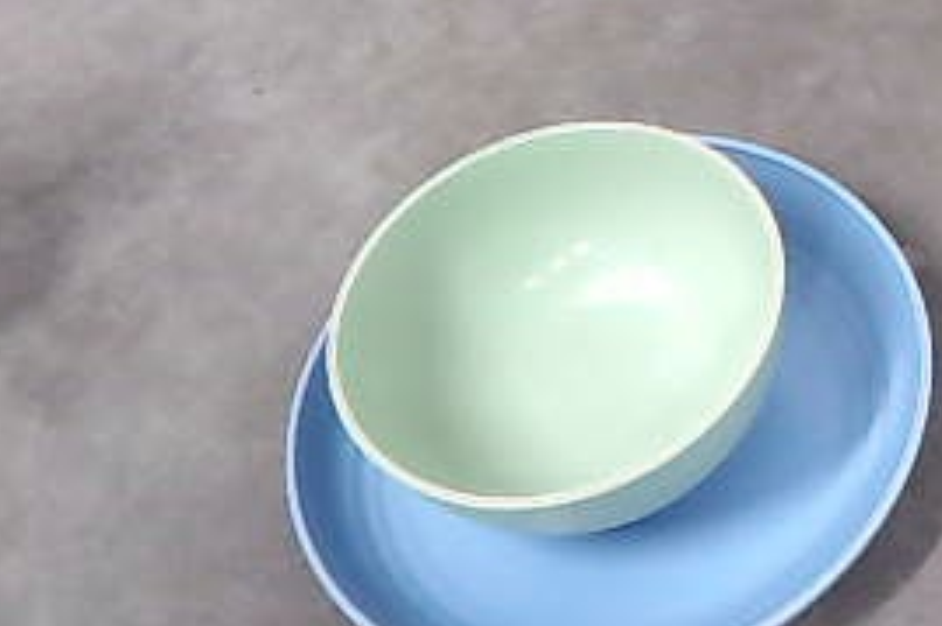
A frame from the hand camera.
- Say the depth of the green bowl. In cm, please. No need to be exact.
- That's 50cm.
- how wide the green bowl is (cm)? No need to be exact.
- About 13cm.
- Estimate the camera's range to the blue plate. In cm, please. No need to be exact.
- Somewhere near 46cm.
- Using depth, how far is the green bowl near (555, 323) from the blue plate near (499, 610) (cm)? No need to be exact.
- About 10cm.
